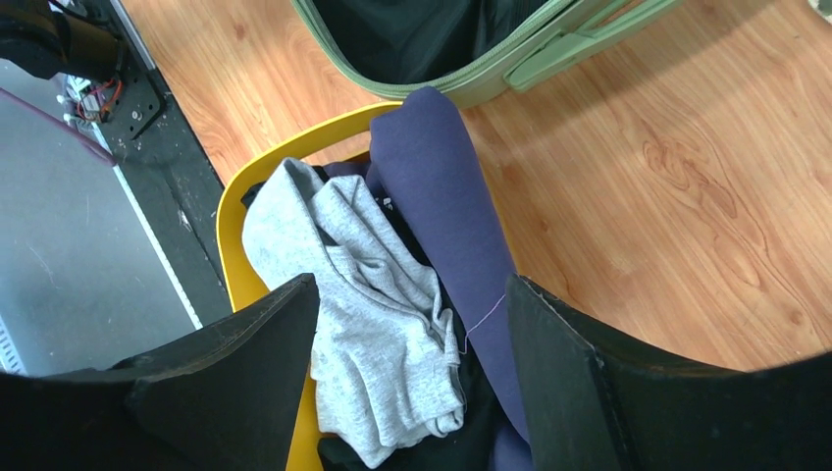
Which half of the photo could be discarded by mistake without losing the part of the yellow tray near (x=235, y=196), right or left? Right.
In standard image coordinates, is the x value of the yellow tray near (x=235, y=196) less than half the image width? Yes.
